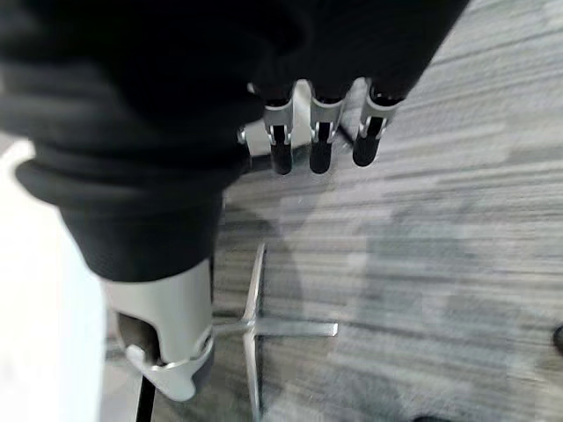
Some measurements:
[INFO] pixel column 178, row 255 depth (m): 0.063
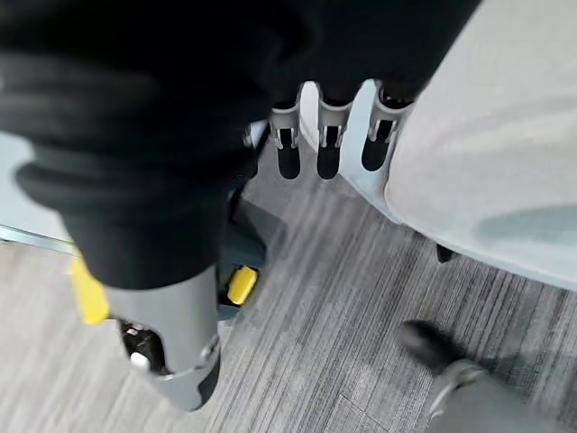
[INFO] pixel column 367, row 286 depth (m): 0.671
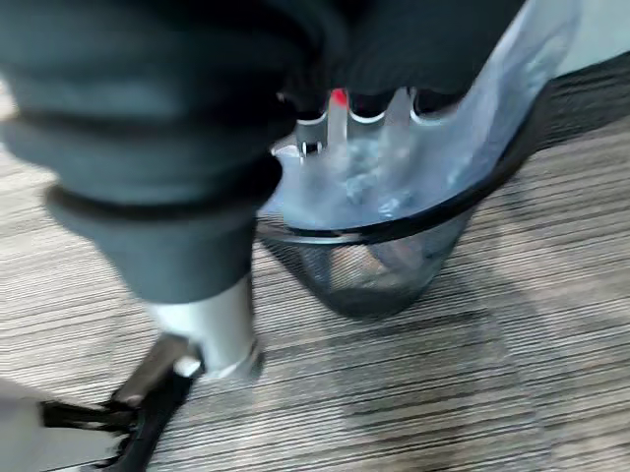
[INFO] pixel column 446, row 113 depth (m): 0.201
